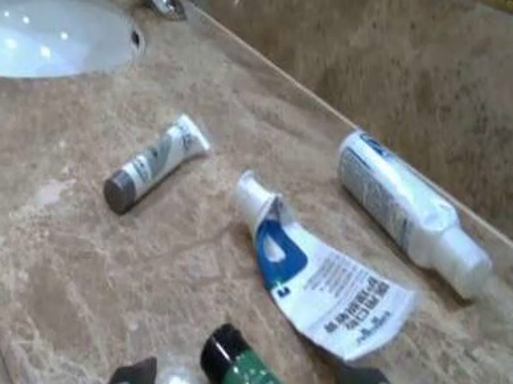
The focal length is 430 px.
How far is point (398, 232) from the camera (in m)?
0.32
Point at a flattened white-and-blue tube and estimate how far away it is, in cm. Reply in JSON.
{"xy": [320, 277], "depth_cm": 27.7}
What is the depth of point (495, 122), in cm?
35.1
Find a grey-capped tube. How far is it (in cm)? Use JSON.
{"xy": [152, 161], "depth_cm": 33.6}
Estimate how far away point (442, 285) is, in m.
0.30
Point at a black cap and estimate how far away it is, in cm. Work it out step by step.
Location: (222, 351)
Opposite edges: (206, 342), (233, 363)
Span in the image = sqrt((233 - 206)^2 + (363 - 342)^2) = 34 px
Actual span ≈ 1.7 cm
Depth = focal length * actual span / span in the image = 430 * 1.7 / 34 = 21.5 cm
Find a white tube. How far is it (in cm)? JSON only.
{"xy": [409, 210], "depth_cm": 31.0}
